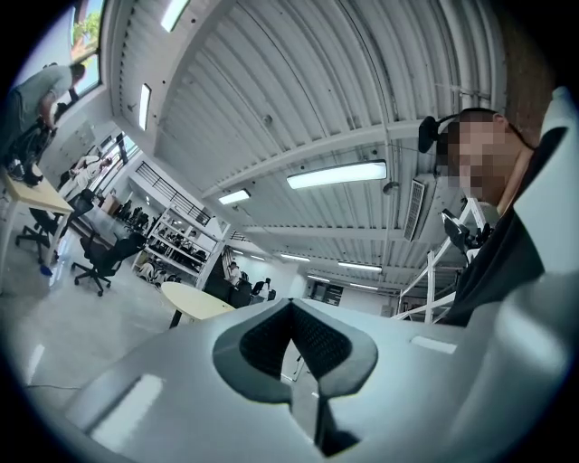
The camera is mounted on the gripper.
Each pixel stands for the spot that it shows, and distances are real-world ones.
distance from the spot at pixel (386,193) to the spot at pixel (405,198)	75.2 centimeters
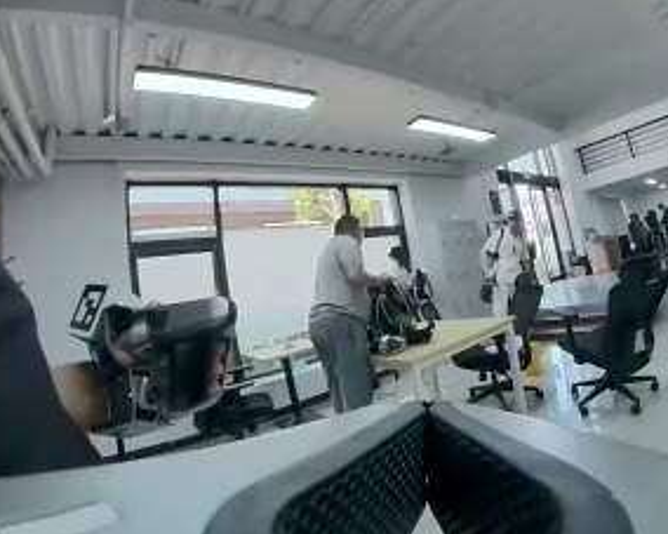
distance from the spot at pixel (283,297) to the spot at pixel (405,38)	302.6 centimeters
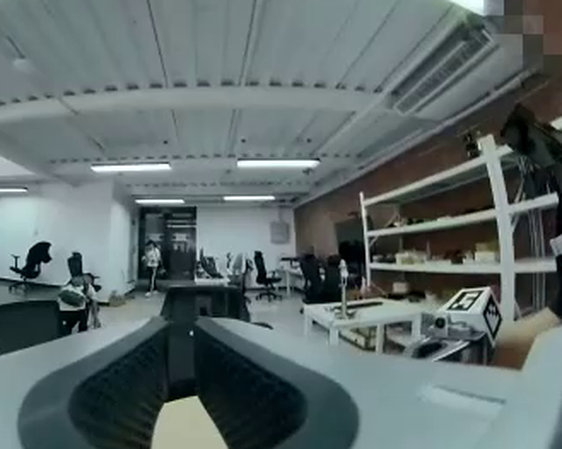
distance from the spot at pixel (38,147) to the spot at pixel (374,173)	559.3 centimeters
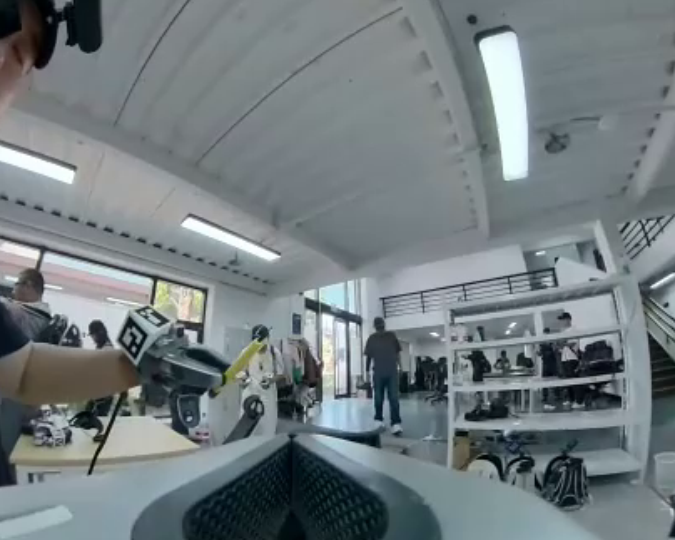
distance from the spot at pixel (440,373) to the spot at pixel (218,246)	562.4 centimeters
